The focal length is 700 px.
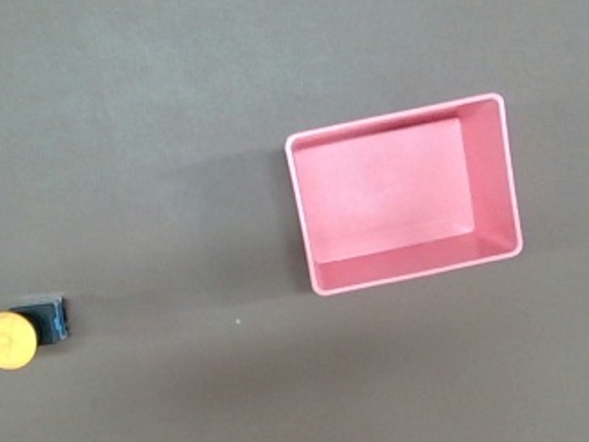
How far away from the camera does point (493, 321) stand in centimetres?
55.8

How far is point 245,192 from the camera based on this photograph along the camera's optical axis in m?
0.533

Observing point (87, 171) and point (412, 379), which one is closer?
point (87, 171)

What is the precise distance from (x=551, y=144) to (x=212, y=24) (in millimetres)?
269

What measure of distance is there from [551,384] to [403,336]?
130 mm

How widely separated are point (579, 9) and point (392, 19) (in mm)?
138

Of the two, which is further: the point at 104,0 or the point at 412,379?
the point at 412,379

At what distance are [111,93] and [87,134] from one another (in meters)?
0.035

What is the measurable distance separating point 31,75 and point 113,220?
0.120m

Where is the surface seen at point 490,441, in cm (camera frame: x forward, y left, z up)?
(56.6, -16.0, -18.0)

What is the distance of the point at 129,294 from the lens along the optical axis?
0.532m

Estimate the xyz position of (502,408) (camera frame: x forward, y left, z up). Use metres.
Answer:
(0.565, -0.169, -0.153)

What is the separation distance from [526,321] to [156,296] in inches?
11.49

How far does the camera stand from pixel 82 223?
525 millimetres

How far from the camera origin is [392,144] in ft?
1.768

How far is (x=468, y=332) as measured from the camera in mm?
557

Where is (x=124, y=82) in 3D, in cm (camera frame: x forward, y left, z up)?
(51.9, 12.5, 10.0)

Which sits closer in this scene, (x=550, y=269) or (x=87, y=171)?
(x=87, y=171)

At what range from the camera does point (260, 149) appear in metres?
0.532

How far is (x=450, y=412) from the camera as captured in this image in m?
0.562

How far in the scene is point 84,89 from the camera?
20.35 inches
